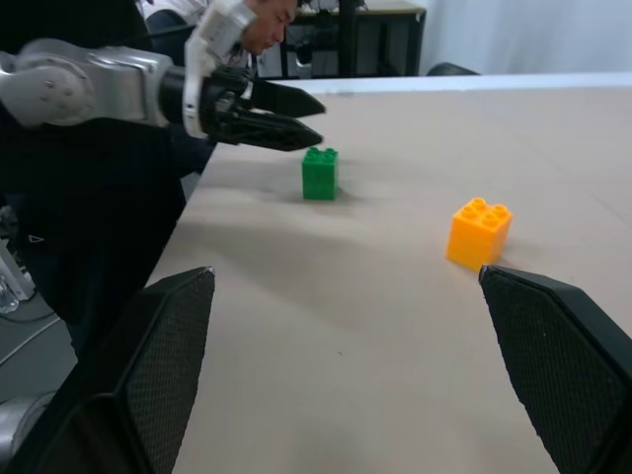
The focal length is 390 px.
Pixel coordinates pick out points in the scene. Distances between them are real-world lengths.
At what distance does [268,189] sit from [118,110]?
14.7 cm

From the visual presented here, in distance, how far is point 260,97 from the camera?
0.391m

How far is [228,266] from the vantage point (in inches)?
11.43

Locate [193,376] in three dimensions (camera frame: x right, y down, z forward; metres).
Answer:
(-0.026, 0.030, 0.083)

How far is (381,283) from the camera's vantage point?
0.880 ft

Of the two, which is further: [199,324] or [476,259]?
[476,259]

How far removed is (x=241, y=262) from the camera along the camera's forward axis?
0.967 ft

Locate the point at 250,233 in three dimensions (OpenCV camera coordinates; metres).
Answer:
(-0.053, -0.004, 0.328)

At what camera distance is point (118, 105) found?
0.320 meters

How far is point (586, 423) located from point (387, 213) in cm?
28.7

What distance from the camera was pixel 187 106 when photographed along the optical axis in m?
0.308

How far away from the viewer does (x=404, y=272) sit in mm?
278

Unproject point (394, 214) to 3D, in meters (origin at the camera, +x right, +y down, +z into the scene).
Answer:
(0.071, -0.020, 0.344)

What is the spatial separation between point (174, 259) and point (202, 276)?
0.731 ft

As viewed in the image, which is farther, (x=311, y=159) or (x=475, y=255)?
(x=311, y=159)

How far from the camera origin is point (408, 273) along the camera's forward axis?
277 millimetres

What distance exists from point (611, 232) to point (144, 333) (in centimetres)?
36.9

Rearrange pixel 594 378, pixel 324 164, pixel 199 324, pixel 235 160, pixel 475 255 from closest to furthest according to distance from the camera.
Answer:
pixel 594 378 < pixel 199 324 < pixel 475 255 < pixel 324 164 < pixel 235 160

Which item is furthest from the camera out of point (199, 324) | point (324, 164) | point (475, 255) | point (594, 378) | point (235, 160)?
point (235, 160)

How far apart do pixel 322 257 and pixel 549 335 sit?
8.91 inches

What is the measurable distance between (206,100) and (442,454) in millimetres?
285

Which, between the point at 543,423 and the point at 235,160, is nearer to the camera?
the point at 543,423

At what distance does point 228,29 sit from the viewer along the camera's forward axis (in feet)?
0.999
